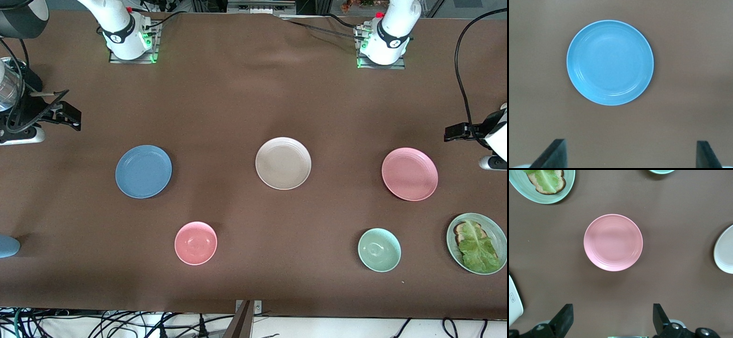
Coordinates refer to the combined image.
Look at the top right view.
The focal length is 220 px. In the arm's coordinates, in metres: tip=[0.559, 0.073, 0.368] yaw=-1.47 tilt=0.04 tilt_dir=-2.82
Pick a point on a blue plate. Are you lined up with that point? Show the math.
Blue plate: pixel (610, 62)
Going straight down, the gripper lands at: (640, 66)
Offset right in the image ≈ -0.072 m
Offset up in the image ≈ 0.010 m
Image right, in the arm's axes = (cos(yaw), sin(yaw)) = (cos(-1.47), sin(-1.47)) = (0.101, -0.995)
Image up, in the arm's axes = (-sin(yaw), cos(yaw)) = (0.995, 0.101)
Move = offset right × image right + offset up × image up = -0.072 × (0.101, -0.995) + 0.010 × (0.995, 0.101) = (0.003, 0.073) m
Goal = tip + move = (0.559, 0.073) + (0.003, 0.073) = (0.562, 0.146) m
Distance to move = √(0.003² + 0.073²) = 0.073 m
Lined up (within 0.02 m)? 0.073 ≥ 0.02, so no
